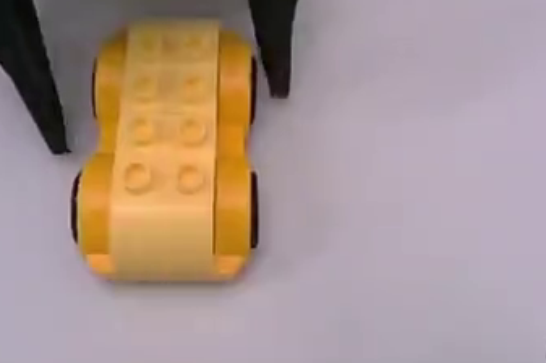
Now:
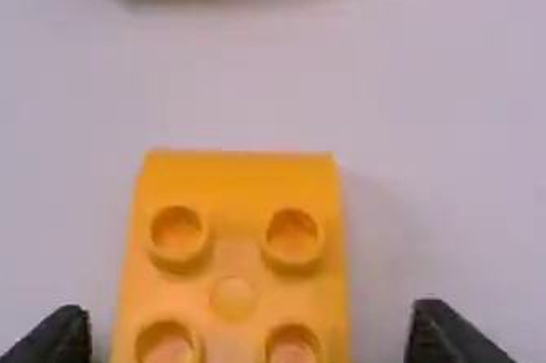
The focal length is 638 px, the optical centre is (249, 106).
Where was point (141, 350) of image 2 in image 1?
out of view
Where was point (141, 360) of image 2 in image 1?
out of view
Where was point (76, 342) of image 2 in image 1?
on the gripper
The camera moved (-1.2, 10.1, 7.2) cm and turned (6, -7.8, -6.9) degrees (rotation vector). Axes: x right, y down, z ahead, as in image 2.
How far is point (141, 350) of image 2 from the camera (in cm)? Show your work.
In image 1: out of view, so can't triangulate
Depth ≈ 8.2 cm
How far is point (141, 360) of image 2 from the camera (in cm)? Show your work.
In image 1: out of view, so can't triangulate
Depth ≈ 8.1 cm
